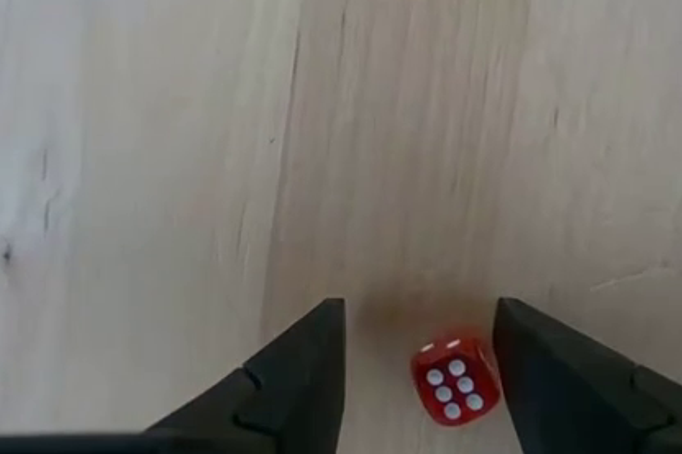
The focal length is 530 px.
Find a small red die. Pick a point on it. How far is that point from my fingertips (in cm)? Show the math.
Where the fingertips would meet: pixel (429, 320), depth ≈ 10.9 cm
Small red die: pixel (454, 382), depth ≈ 10.2 cm
Ahead = object depth − fingertip depth = 10.2 − 10.9 = -0.7 cm
Right of the fingertips ≈ 0.4 cm
Down from the fingertips ≈ 1.1 cm
Total distance = √(ahead² + right² + down²) = √((-0.7)² + 0.4² + 1.1²) = 1.4 cm
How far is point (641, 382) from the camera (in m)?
0.07
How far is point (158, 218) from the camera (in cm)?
11.3
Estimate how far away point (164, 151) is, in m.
0.11
